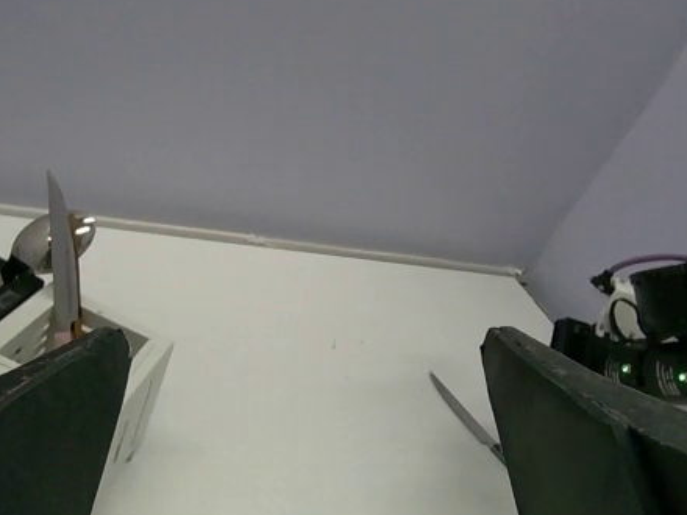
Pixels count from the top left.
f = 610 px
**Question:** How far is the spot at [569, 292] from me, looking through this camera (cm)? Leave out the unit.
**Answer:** 109.3

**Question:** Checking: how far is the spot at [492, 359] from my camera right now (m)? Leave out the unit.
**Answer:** 0.149

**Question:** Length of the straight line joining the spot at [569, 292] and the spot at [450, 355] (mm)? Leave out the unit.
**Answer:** 373

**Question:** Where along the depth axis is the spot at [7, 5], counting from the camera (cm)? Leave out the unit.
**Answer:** 60.9

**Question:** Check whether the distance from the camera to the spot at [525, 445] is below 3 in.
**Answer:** no

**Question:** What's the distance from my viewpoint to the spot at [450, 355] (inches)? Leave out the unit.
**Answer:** 32.7

